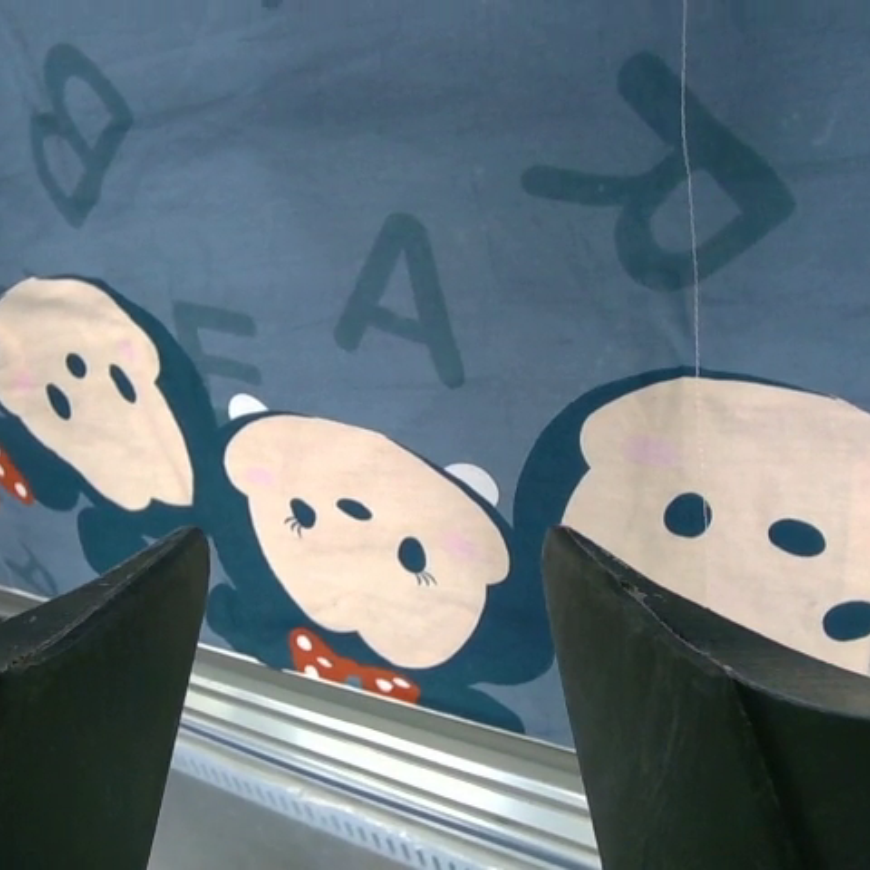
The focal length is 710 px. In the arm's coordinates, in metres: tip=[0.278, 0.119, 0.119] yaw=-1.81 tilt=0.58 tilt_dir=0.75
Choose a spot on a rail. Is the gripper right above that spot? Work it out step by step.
Rail: at (412, 762)
Where the gripper would land: (533, 353)
Error right in the image ≈ -0.042 m
Error up in the image ≈ -0.268 m
Image right, in the arm's axes = (cos(yaw), sin(yaw)) = (cos(-1.81), sin(-1.81)) = (-0.237, -0.972)
Image up, in the arm's axes = (-sin(yaw), cos(yaw)) = (0.972, -0.237)
Move = error right · image right + error up · image up = -0.042 · (-0.237, -0.972) + (-0.268) · (0.972, -0.237) = (-0.251, 0.104) m
Goal = tip + move = (0.278, 0.119) + (-0.251, 0.104) = (0.027, 0.223) m
Length of the move = √((-0.251)² + 0.104²) = 0.272 m
Lined up (within 0.02 m)? 0.272 ≥ 0.02, so no
